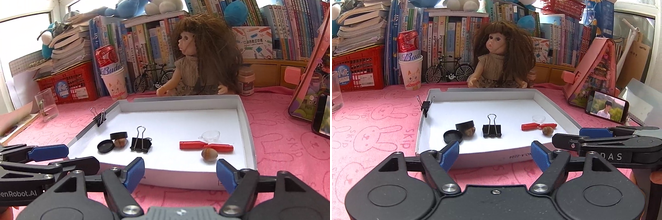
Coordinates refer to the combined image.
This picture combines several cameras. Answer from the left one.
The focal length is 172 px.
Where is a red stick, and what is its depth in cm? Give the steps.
Pixel: (206, 145)
Endpoints: (178, 144), (233, 148)
Size in pixels = √((233 − 178)² + (148 − 144)²) = 55 px
True size ≈ 8.6 cm
Depth = focal length × true size ÷ size in pixels = 172 × 8.6 ÷ 55 = 26.9 cm
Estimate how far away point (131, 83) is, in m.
0.581
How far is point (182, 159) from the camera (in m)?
0.255
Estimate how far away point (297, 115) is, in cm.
30.1
